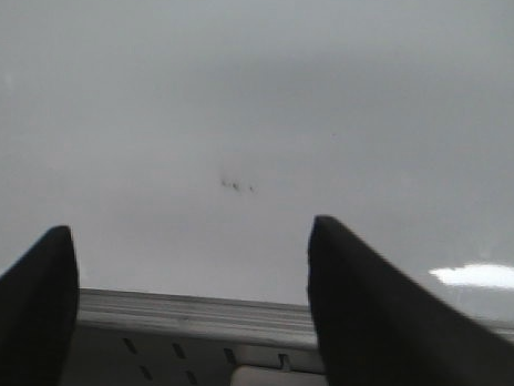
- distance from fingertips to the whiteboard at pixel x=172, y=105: 189mm
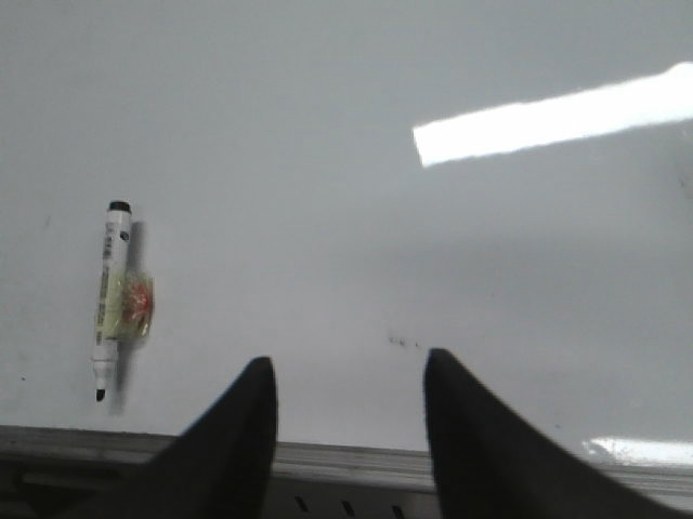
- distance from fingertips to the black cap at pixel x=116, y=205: 302mm
